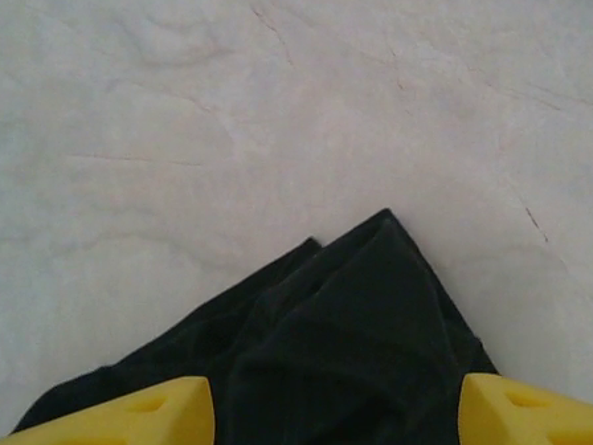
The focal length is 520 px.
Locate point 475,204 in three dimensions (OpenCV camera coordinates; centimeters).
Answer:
(8.3, -0.8, 23.6)

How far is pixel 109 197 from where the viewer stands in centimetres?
31.8

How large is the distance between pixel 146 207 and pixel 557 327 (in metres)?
0.225

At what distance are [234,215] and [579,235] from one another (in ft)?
0.554

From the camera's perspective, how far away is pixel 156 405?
0.082 m

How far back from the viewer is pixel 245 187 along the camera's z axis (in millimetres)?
283

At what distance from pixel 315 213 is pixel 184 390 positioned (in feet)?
0.607

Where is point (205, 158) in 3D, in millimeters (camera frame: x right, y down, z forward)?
(-51, -36, 296)

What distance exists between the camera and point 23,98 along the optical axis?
35.8cm

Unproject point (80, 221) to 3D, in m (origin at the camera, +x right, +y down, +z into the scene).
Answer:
(-0.132, -0.001, 0.324)

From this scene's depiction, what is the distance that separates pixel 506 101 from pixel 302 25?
0.118m

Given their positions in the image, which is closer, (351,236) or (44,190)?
(351,236)

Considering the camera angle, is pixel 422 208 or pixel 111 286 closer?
pixel 422 208

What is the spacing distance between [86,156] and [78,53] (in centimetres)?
7.2

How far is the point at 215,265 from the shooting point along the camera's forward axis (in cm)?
28.4

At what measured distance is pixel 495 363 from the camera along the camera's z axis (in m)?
0.224

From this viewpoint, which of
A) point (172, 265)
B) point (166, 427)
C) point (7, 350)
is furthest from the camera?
point (7, 350)

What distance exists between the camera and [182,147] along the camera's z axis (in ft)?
0.994

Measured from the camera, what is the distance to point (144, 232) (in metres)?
0.305

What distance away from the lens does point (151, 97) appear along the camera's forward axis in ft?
1.038

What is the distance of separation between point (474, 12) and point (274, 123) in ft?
0.381

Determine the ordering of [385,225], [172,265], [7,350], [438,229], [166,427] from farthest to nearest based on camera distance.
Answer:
[7,350]
[172,265]
[438,229]
[385,225]
[166,427]

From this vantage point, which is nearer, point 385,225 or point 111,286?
point 385,225
